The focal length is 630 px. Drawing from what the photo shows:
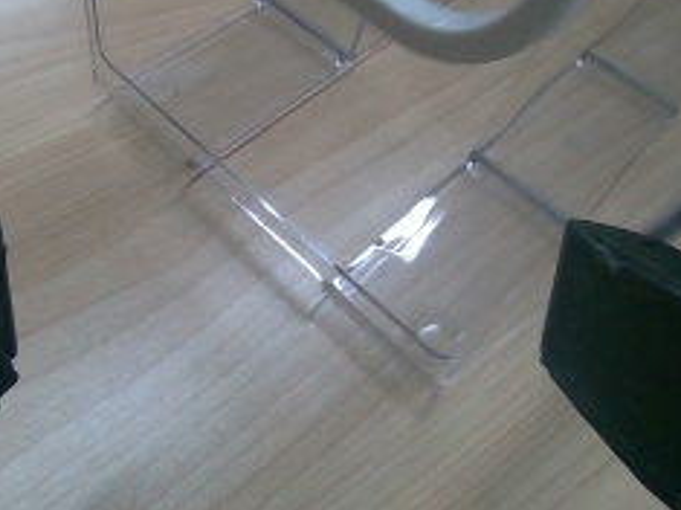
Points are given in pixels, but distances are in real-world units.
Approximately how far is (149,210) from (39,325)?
4.8 cm

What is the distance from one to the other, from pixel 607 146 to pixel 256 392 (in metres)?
0.16

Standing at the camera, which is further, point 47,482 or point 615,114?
point 615,114

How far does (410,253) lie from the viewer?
199mm

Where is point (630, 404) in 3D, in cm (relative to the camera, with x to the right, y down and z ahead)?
(3.7, 1.9, 8.8)

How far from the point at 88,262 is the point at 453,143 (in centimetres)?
13.0

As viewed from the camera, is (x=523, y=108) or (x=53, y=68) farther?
(x=523, y=108)

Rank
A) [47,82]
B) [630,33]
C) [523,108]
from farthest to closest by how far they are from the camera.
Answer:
1. [630,33]
2. [523,108]
3. [47,82]

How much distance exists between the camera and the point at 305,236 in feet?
0.63

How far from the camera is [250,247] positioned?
187 mm

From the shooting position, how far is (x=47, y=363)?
15.5 centimetres

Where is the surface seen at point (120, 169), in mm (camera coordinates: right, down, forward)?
(-69, -27, 191)

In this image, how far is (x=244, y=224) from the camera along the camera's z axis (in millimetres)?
191

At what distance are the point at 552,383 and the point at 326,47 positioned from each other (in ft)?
0.46

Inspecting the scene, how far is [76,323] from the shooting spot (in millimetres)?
163

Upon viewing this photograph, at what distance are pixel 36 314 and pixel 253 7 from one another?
0.15m

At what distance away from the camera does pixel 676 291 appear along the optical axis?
0.269 ft

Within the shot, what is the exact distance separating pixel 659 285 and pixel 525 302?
11.7 centimetres

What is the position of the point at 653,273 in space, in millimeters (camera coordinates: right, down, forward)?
(39, 2, 86)

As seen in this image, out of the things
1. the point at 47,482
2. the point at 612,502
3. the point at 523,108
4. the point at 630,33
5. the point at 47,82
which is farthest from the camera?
the point at 630,33

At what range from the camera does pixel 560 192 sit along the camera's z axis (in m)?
0.23

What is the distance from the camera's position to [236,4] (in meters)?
0.24

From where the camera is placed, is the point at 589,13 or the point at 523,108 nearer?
the point at 523,108
